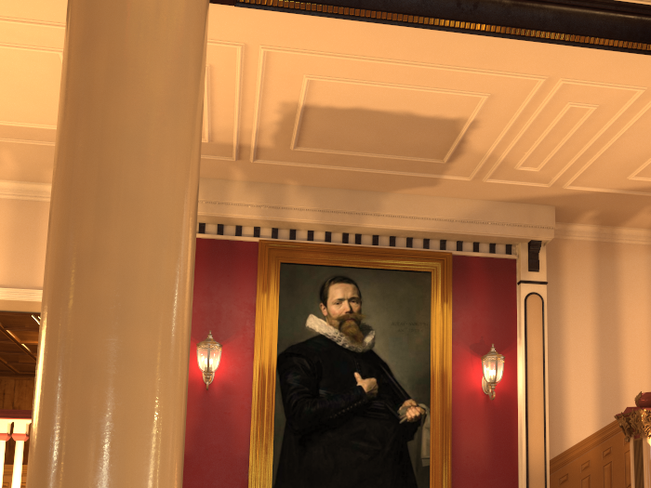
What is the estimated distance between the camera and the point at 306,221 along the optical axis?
10.3m

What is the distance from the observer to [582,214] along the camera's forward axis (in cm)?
1105

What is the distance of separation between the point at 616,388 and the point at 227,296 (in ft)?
17.7

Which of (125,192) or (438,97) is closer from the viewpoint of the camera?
(125,192)

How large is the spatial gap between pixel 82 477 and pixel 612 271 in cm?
1061

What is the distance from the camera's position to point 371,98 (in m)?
8.40

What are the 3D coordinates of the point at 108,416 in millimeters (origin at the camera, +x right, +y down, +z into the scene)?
(-473, 378, 1767)

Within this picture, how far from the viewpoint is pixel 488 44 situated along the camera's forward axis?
294 inches

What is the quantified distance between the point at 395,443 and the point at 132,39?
845 centimetres

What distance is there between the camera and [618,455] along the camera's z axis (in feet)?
34.2

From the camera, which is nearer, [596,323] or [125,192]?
[125,192]

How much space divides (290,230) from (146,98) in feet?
28.3

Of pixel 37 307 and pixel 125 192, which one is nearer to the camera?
pixel 125 192

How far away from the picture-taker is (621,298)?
36.7ft

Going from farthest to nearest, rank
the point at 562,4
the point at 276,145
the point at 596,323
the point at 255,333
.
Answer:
1. the point at 596,323
2. the point at 255,333
3. the point at 276,145
4. the point at 562,4

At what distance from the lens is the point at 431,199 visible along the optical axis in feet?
34.8

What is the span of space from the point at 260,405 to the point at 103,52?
8.07m

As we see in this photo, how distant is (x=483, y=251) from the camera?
10.9 meters

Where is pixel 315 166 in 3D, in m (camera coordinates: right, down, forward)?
(-0.12, -0.88, 9.84)

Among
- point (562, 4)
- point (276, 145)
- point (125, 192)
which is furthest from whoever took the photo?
point (276, 145)

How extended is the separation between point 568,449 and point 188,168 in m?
9.50

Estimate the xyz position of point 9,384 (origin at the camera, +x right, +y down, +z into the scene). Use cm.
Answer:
(-575, 258, 1494)

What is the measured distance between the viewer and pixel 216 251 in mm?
10417
